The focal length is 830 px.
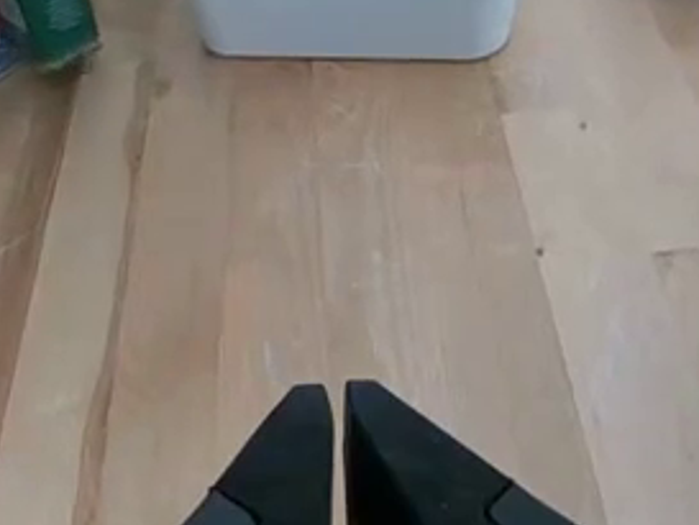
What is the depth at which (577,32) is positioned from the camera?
18.64 inches

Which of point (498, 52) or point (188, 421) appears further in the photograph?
point (498, 52)

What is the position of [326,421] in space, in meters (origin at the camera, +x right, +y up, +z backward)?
(-0.003, -0.018, -0.092)

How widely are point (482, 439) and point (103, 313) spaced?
0.18 m

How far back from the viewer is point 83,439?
333 mm

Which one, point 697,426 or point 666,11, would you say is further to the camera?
point 666,11

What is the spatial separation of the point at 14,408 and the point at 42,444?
0.080ft

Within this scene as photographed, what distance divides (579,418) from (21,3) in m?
0.36

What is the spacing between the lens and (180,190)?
0.42 metres

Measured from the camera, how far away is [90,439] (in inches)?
13.08

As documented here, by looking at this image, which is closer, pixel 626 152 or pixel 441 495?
pixel 441 495

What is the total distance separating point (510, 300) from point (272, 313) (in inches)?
4.02

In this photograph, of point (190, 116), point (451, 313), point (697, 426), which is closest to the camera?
point (697, 426)

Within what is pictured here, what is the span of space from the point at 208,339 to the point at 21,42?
247 mm

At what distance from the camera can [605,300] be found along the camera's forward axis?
35.8cm

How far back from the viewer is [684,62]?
17.64 inches

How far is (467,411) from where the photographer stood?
1.084 ft

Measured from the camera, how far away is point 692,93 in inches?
17.06

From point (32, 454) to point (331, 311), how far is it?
0.461 feet

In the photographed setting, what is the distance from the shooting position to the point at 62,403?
0.34 m

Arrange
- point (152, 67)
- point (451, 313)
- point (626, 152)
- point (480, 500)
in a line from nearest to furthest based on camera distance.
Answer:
point (480, 500), point (451, 313), point (626, 152), point (152, 67)

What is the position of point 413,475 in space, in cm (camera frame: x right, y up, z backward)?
(0.6, -2.0, -7.8)

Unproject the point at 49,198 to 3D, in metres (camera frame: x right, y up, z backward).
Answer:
(-0.160, 0.034, -0.426)
